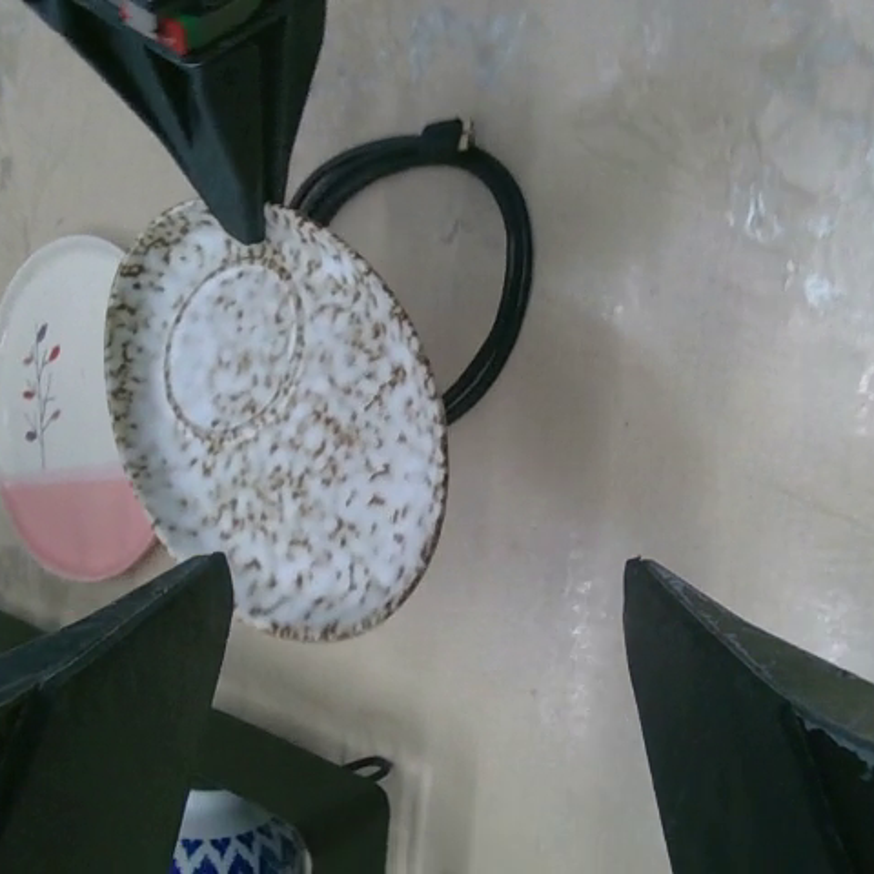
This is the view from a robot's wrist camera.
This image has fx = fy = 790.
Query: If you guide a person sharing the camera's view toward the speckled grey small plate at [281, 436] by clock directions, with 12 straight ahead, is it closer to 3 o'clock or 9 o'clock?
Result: 9 o'clock
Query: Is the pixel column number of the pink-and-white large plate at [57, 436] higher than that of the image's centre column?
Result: no
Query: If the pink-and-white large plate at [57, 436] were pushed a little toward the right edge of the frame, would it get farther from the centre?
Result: no
